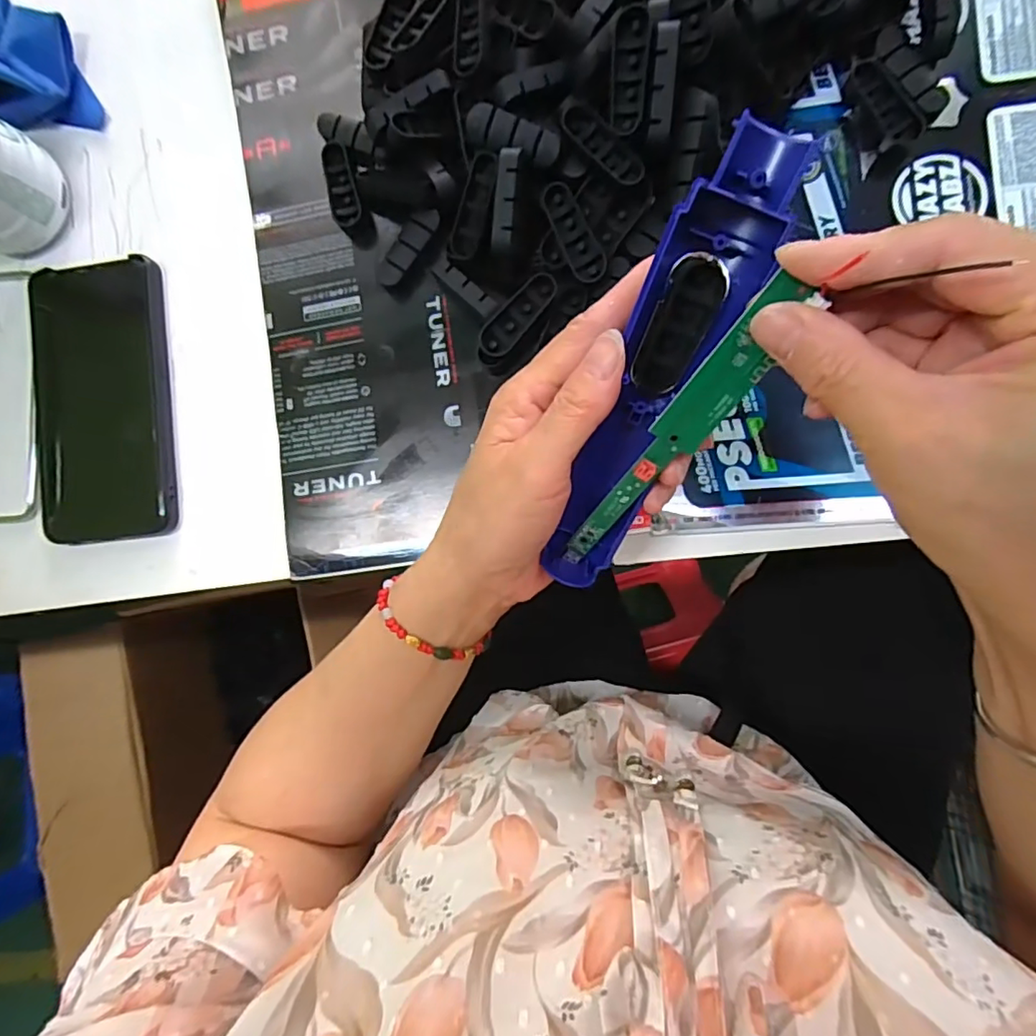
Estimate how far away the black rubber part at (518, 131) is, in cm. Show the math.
Edge pixels: (465, 119), (557, 158)
True size ≈ 4.8 cm
Size in pixels = √((557 - 465)² + (158 - 119)²) = 100 px
Focal length ≈ 570 px
Depth = focal length · true size / size in pixels = 570 · 4.8 / 100 = 27.4 cm
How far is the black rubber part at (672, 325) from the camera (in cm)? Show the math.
Edge pixels: (712, 256), (646, 397)
True size ≈ 5.9 cm
Size in pixels = √((712 - 646)² + (397 - 256)²) = 156 px
Depth = focal length · true size / size in pixels = 570 · 5.9 / 156 = 21.6 cm
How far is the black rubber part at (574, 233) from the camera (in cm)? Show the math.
Edge pixels: (546, 187), (598, 281)
True size ≈ 5.3 cm
Size in pixels = √((598 - 546)² + (281 - 187)²) = 107 px
Depth = focal length · true size / size in pixels = 570 · 5.3 / 107 = 28.2 cm
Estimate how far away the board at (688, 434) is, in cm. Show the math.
Edge pixels: (801, 284), (576, 563)
True size ≈ 13.6 cm
Size in pixels = √((801 - 576)² + (563 - 284)²) = 358 px
Depth = focal length · true size / size in pixels = 570 · 13.6 / 358 = 21.7 cm
